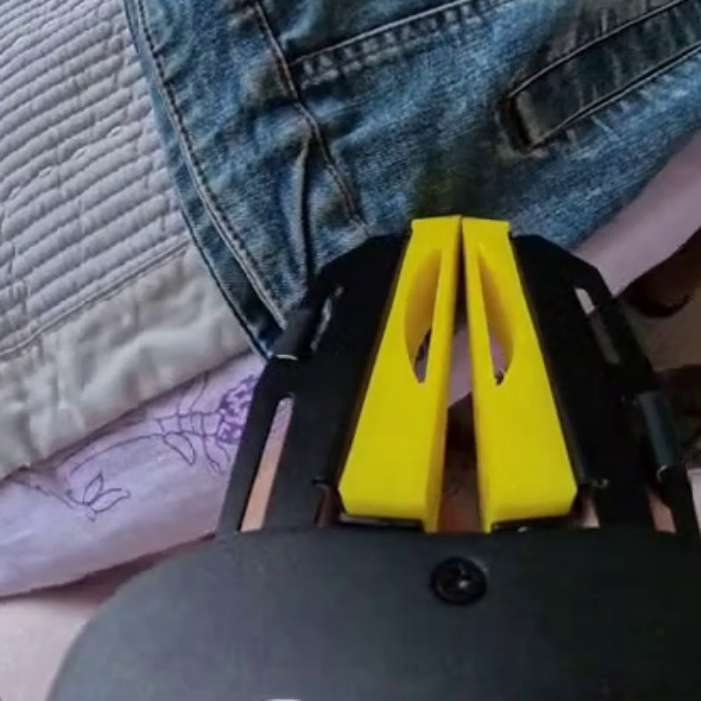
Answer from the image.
<question>Please tell me the depth of point (x=641, y=222) as seen from the camera. Give it in inches.</question>
<answer>Approximately 6.9 inches.</answer>
<question>Please tell me the depth of point (x=90, y=44) as seen from the camera. Give it in inches.</question>
<answer>Approximately 6.6 inches.</answer>
<question>Please tell me the depth of point (x=168, y=281) as seen from the camera. Give it in inches.</question>
<answer>Approximately 6.9 inches.</answer>
<question>Please tell me the depth of point (x=534, y=499) as seen from the camera. Give it in inches.</question>
<answer>Approximately 2.6 inches.</answer>
<question>Please tell me the depth of point (x=586, y=122) as seen from the camera. Give it in inches.</question>
<answer>Approximately 5.9 inches.</answer>
<question>Please tell me the depth of point (x=382, y=546) as seen from the camera. Give it in inches.</question>
<answer>Approximately 2.3 inches.</answer>
<question>Say the depth of point (x=247, y=93). Give it in inches.</question>
<answer>Approximately 6.0 inches.</answer>
<question>Could you tell me how far apart point (x=586, y=122) and point (x=247, y=93) really are in inches?</question>
<answer>Approximately 5.1 inches.</answer>
